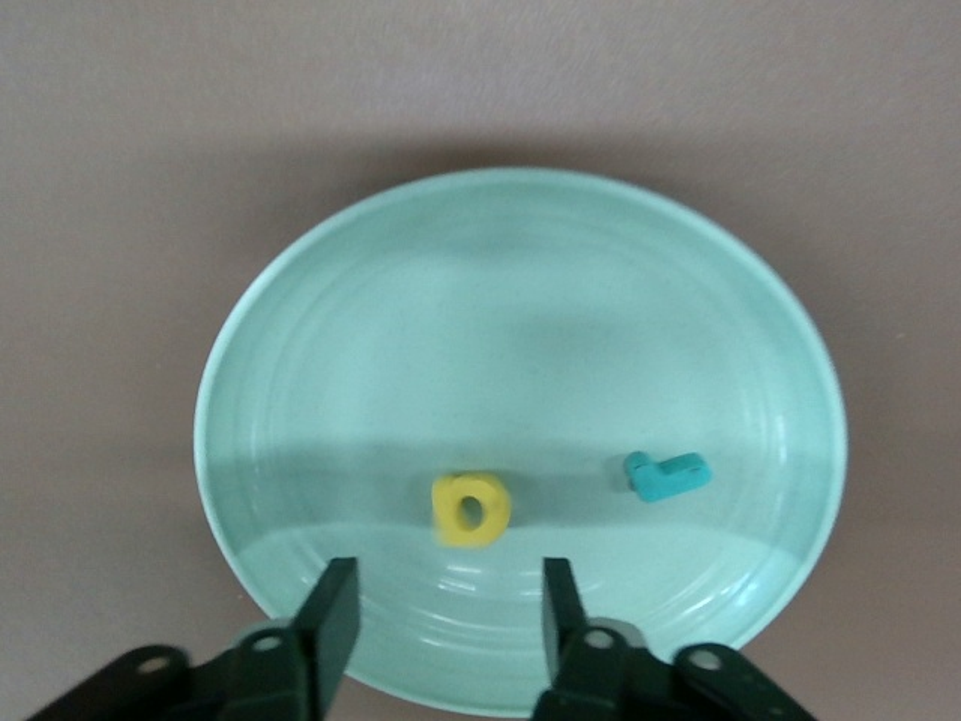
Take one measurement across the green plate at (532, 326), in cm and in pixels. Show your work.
Physical span ≈ 19.0 cm
Opposite edges: (213, 530), (818, 336)
Apparent span = √((818 − 213)² + (530 − 336)²) = 635 px
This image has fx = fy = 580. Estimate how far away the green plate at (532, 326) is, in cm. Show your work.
Distance = focal length × physical span ÷ apparent span = 580 × 19.0 ÷ 635 = 17.4 cm
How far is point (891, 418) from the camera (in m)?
0.194
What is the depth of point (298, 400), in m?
0.189
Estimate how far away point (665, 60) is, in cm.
15.5
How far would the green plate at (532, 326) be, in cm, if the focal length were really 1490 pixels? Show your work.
Distance = focal length × physical span ÷ apparent span = 1490 × 19.0 ÷ 635 = 44.6 cm
